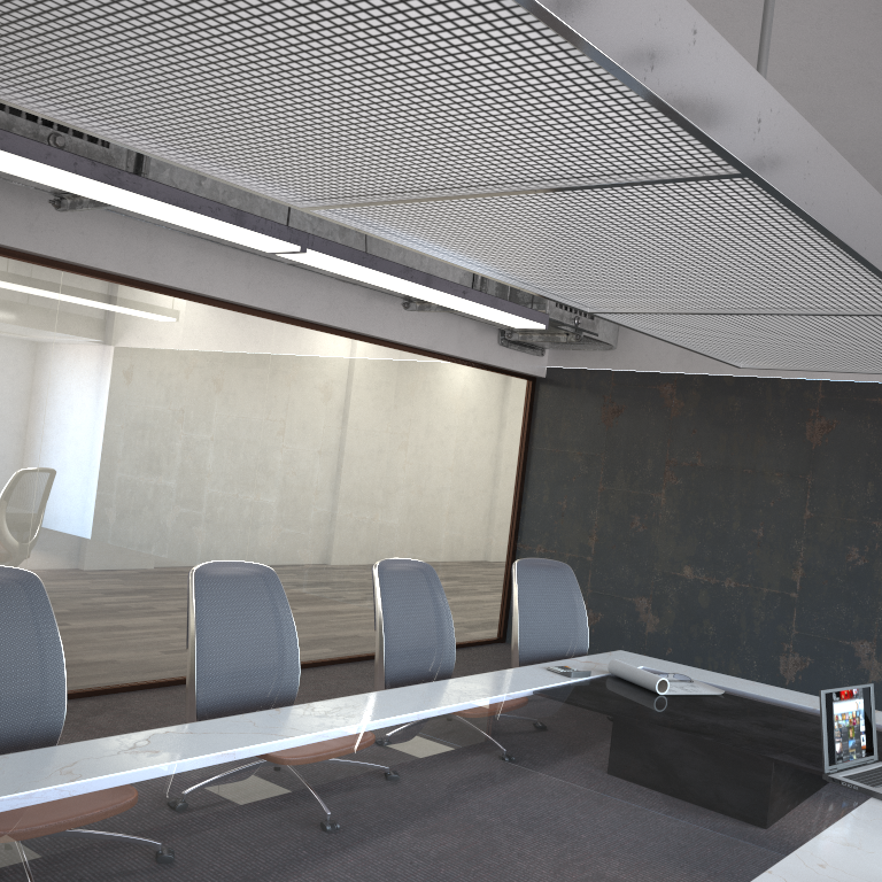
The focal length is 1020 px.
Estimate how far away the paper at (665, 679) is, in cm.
449.6
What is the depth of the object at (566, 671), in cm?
447.7
